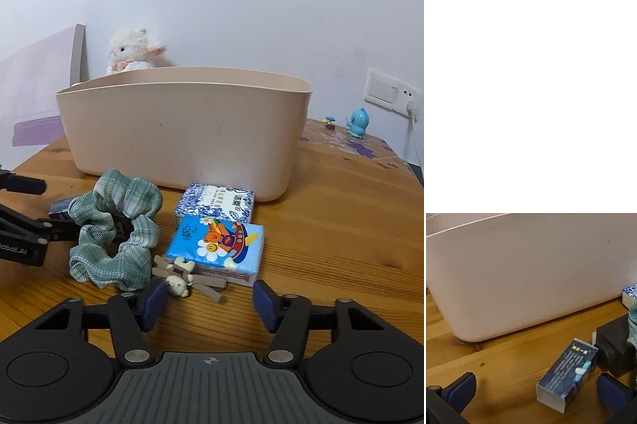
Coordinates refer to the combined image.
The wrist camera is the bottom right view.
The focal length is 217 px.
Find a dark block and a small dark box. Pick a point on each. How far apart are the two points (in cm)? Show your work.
Dark block: at (615, 349), depth ≈ 14.7 cm
Small dark box: at (566, 375), depth ≈ 14.4 cm
Offset across the image ≈ 4.0 cm
Depth offset = 14.7 - 14.4 = 0.3 cm
Total distance = √(offset across the image² + depth offset²) = √(4.0² + 0.3²) = 4.0 cm
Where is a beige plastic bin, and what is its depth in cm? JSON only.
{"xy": [537, 259], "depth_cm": 16.6}
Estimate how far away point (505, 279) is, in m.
0.170
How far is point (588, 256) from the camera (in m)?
0.180
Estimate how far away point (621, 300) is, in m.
0.240
